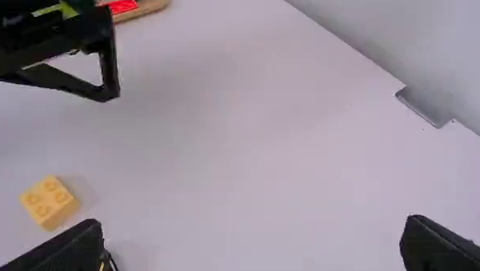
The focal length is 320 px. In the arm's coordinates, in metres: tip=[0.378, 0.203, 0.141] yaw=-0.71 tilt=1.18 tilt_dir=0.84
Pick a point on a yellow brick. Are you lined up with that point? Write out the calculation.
Yellow brick: at (50, 201)
Going straight down, the gripper lands: below the picture
Gap right in the picture ≈ -0.167 m
Gap up in the picture ≈ 0.086 m
Picture right, in the arm's axes = (cos(yaw), sin(yaw)) = (cos(-0.71), sin(-0.71)) = (0.758, -0.652)
Picture up, in the arm's axes = (-sin(yaw), cos(yaw)) = (0.652, 0.758)
Move = gap right × picture right + gap up × picture up = -0.167 × (0.758, -0.652) + 0.086 × (0.652, 0.758) = (-0.071, 0.174) m
Goal = tip + move = (0.378, 0.203) + (-0.071, 0.174) = (0.307, 0.377) m
Length of the move = √((-0.071)² + 0.174²) = 0.188 m
Lined up (within 0.02 m)? 0.188 ≥ 0.02, so no
